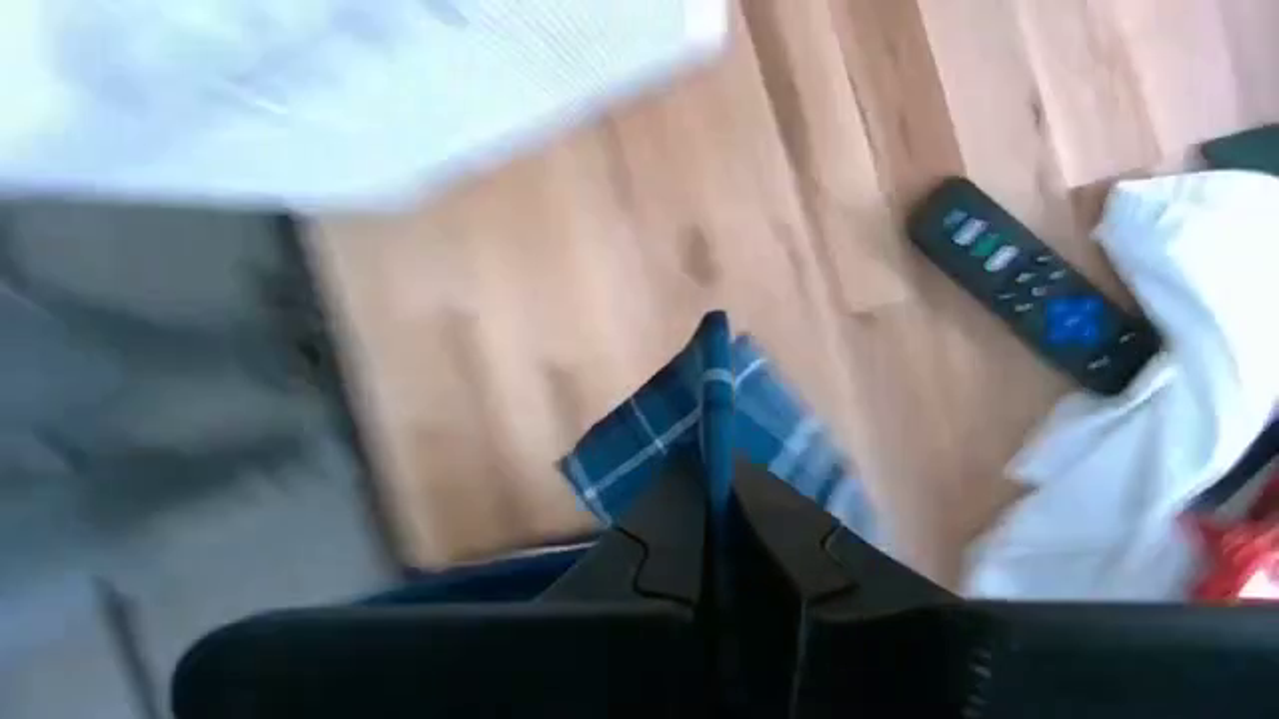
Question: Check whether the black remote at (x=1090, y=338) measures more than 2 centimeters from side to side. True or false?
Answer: true

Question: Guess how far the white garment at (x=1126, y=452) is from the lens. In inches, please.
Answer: Close to 12.1 inches.

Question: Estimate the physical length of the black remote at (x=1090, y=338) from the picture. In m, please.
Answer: Roughly 0.135 meters at its longest.

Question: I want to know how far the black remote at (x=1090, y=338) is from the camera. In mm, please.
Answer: It's about 322 millimeters away.

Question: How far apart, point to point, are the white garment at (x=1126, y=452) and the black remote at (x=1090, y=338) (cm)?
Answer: Approximately 5.8 centimeters.

